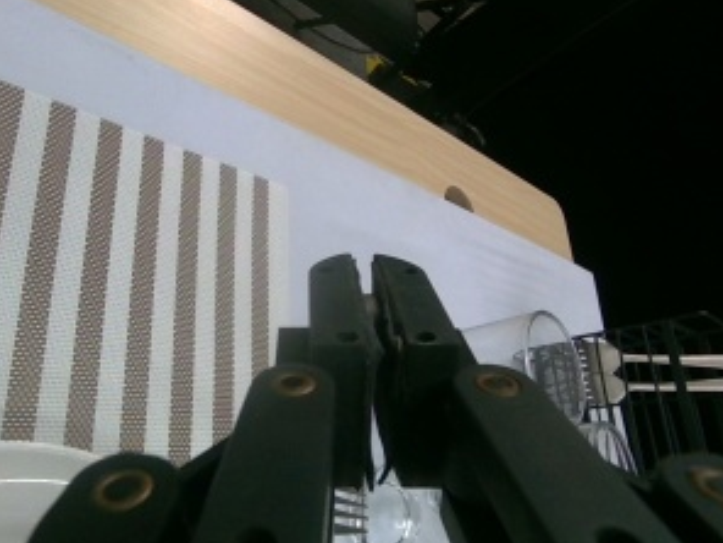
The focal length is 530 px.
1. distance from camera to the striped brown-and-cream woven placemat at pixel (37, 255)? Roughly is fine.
Roughly 21 centimeters.
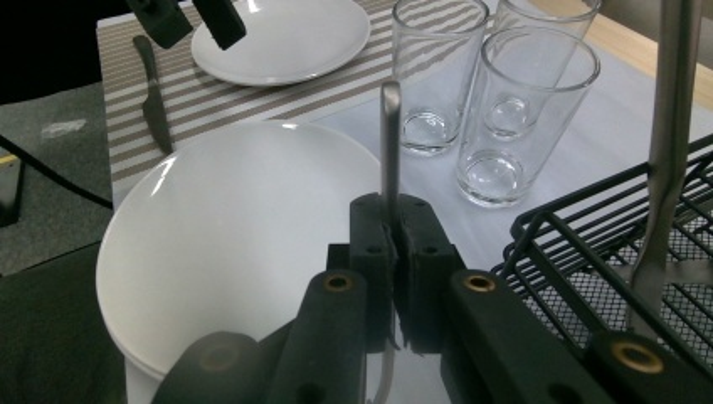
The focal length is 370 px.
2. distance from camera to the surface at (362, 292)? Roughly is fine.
Roughly 7 centimeters.
